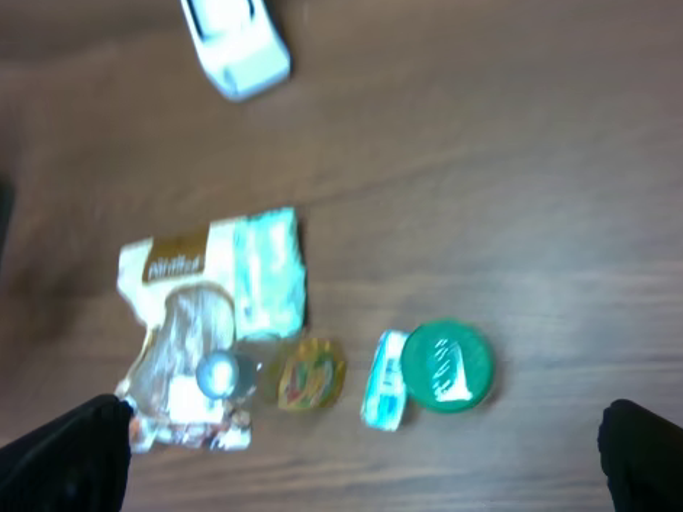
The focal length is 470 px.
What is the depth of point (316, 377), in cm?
38.7
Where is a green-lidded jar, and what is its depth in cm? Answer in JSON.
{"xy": [448, 366], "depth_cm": 32.9}
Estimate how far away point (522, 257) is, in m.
0.414
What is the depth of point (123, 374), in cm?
51.7
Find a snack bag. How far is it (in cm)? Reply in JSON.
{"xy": [210, 280], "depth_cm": 48.3}
